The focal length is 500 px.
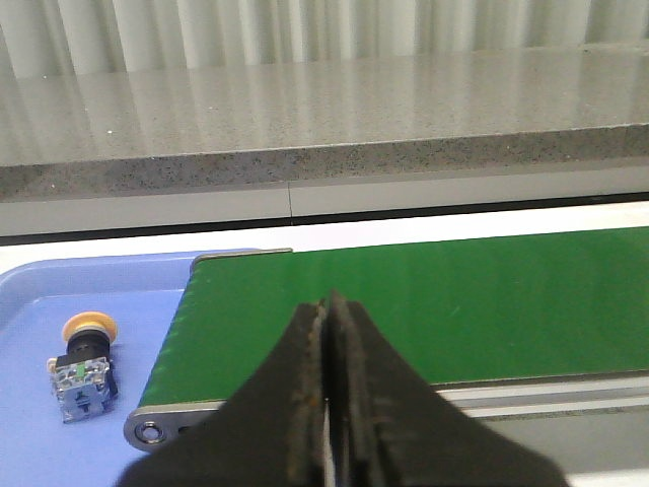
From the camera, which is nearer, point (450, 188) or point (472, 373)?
point (472, 373)

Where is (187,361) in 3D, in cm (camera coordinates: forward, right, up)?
(27.6, -7.6, -7.6)

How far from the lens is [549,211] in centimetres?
56.1

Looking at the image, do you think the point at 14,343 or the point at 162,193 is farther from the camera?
the point at 162,193

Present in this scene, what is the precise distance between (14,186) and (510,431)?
0.52 meters

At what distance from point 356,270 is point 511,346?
115 millimetres

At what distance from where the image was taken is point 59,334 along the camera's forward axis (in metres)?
0.41

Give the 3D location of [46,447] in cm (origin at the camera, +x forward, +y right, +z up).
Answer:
(30.7, -17.0, -13.7)

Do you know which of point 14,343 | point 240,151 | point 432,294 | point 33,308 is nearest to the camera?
point 432,294

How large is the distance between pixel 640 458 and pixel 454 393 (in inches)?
5.03

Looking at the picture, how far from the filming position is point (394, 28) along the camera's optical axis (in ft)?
3.16

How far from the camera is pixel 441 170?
54.4 cm

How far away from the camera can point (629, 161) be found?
0.55 metres

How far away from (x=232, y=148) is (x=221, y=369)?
1.002ft

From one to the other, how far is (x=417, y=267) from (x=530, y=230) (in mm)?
229

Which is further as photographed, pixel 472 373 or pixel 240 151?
pixel 240 151

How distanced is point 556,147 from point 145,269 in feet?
1.42

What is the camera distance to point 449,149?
1.738 ft

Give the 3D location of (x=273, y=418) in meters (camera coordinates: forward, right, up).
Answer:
(0.066, -0.007, -0.026)

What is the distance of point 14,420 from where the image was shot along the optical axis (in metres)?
0.33

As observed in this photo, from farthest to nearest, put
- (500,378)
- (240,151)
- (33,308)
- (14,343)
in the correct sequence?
(240,151) → (33,308) → (14,343) → (500,378)

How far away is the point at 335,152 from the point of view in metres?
0.53

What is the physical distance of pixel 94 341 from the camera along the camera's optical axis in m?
0.35
